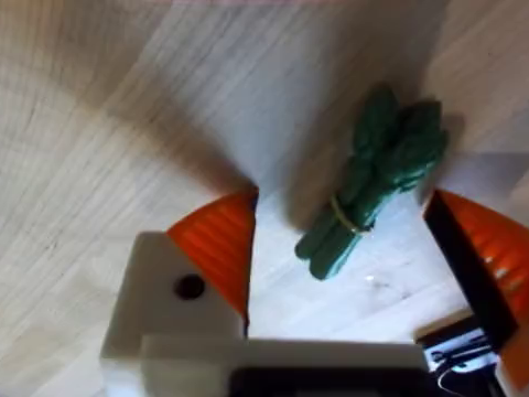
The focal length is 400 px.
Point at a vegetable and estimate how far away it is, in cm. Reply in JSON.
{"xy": [371, 180], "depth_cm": 14.7}
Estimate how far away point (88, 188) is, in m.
0.172
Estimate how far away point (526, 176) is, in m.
0.178
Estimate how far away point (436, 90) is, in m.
0.146
